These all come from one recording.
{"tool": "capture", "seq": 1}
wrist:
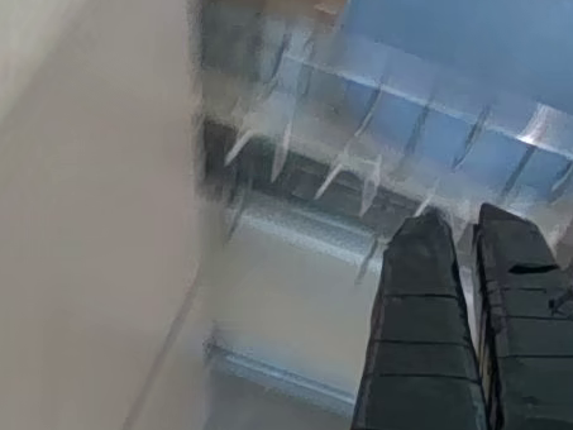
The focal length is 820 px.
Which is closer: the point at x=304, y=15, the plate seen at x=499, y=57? The plate seen at x=499, y=57
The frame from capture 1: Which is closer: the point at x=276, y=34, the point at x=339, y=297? The point at x=276, y=34
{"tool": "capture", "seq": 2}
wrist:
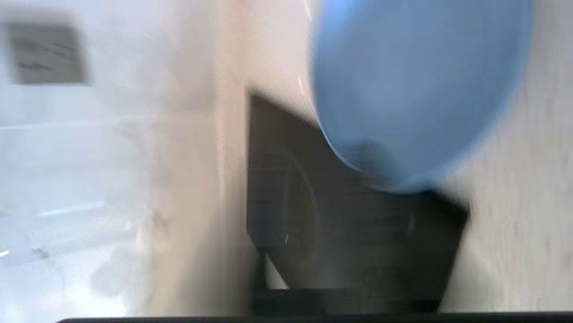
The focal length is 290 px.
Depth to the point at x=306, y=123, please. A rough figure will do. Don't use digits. Forty centimetres
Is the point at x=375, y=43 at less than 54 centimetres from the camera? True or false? True
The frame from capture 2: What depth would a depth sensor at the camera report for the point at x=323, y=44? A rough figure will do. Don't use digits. Thirty centimetres
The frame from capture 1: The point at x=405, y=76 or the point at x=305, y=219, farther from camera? The point at x=305, y=219
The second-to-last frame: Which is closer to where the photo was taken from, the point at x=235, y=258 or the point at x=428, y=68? The point at x=428, y=68
